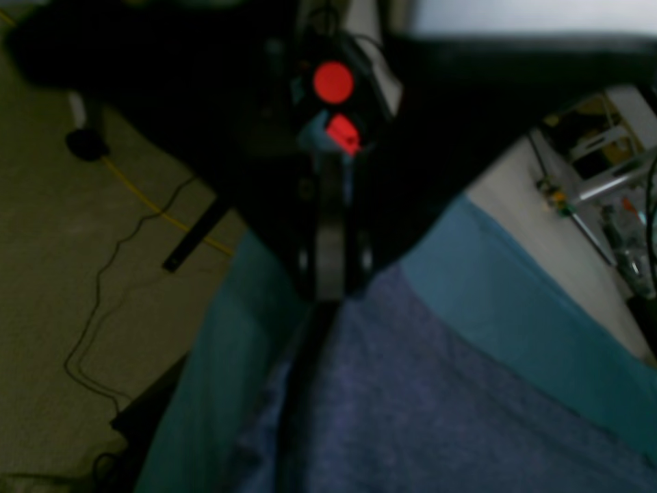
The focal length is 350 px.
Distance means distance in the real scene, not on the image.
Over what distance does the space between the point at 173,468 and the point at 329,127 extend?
19.5 cm

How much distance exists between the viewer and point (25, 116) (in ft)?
2.811

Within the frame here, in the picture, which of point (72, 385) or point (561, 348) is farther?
point (72, 385)

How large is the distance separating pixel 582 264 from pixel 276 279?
0.591 meters

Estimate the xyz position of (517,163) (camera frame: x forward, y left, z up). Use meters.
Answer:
(0.614, -0.328, 0.142)

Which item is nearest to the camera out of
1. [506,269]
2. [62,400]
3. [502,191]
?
[506,269]

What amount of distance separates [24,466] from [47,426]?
0.210ft

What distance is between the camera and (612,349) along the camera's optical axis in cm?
44.1

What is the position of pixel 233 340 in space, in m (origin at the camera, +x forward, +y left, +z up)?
(0.147, 0.040, -0.039)

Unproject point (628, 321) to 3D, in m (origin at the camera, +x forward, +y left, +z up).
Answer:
(0.588, -0.490, -0.123)

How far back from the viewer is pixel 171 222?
957 mm

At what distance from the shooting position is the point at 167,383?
0.737 metres

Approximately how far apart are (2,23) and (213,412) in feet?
4.159

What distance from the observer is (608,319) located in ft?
1.656

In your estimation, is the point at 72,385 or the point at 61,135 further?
the point at 61,135

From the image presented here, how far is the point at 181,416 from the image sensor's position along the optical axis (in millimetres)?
130

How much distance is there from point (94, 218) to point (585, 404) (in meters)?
0.942

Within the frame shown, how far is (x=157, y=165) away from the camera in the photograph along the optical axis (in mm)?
1014

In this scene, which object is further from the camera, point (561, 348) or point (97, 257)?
point (97, 257)

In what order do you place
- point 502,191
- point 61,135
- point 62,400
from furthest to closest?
point 61,135
point 62,400
point 502,191

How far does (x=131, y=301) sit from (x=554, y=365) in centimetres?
80.0

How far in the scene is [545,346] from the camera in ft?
1.031

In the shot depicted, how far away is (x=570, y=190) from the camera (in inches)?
31.92
